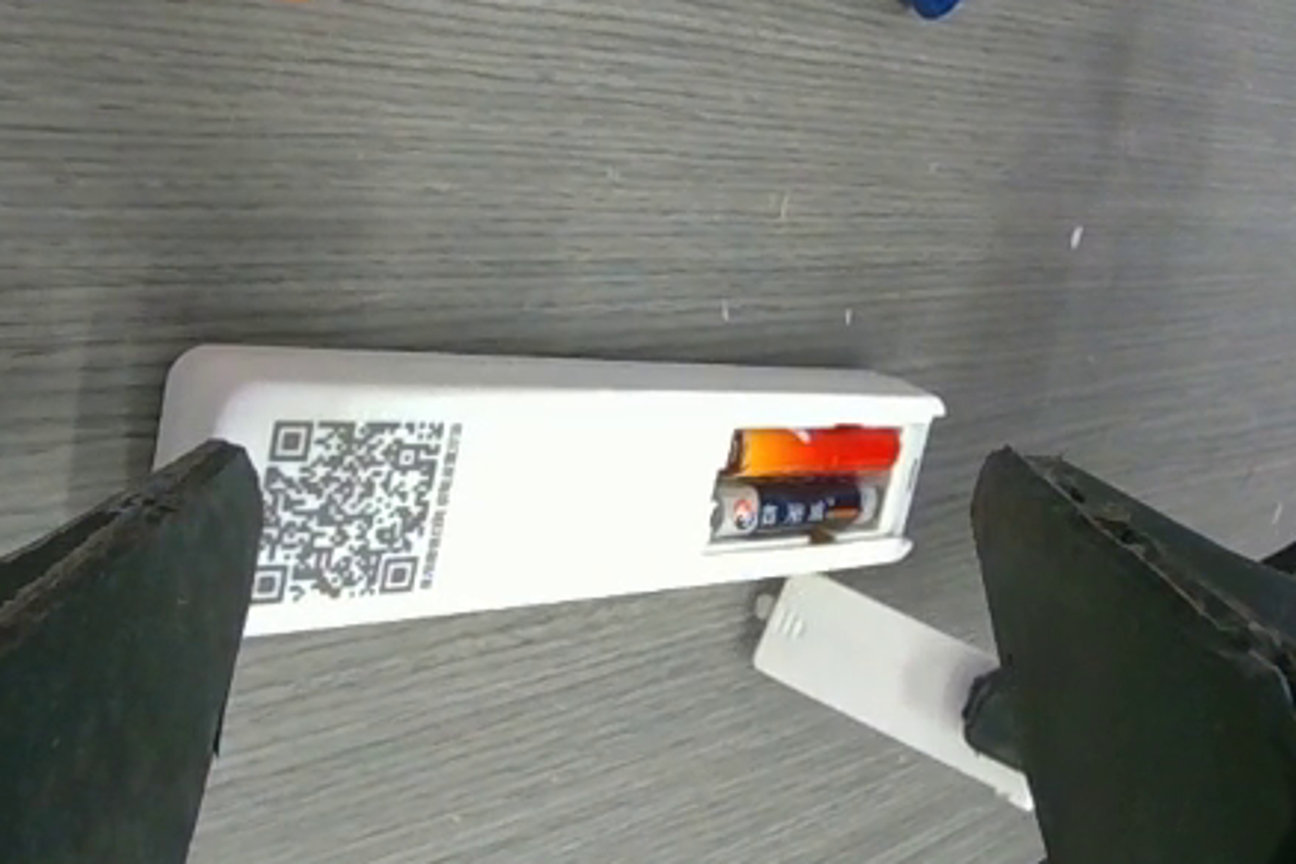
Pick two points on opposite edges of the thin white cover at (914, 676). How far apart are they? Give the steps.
True span ≈ 2.4 cm
Opposite edges: (883, 735), (939, 631)
Span in the image = √((939 - 883)² + (735 - 631)²) = 118 px
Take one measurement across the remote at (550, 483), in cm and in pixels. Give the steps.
True span ≈ 3.8 cm
Opposite edges: (550, 359), (550, 602)
Span in the image = 602 - 359 = 243 px
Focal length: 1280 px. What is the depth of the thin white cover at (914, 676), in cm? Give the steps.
Depth = focal length × true span / span in the image = 1280 × 2.4 / 118 = 26.0 cm
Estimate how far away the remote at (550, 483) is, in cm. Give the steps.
Depth = focal length × true span / span in the image = 1280 × 3.8 / 243 = 20.0 cm
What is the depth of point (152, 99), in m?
0.162
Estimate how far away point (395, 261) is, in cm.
19.0
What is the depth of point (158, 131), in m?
0.164
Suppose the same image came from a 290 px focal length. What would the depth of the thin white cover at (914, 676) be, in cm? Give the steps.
Depth = focal length × true span / span in the image = 290 × 2.4 / 118 = 5.9 cm
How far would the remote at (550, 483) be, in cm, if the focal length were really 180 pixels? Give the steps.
Depth = focal length × true span / span in the image = 180 × 3.8 / 243 = 2.8 cm
